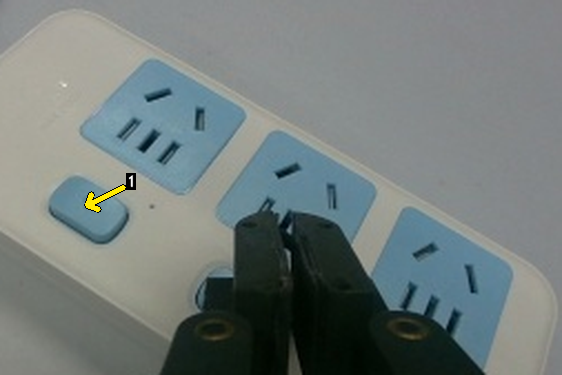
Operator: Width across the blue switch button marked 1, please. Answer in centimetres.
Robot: About 1.2 cm
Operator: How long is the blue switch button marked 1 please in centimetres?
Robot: About 1.8 cm
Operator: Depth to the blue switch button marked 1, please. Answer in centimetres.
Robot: About 11.6 cm
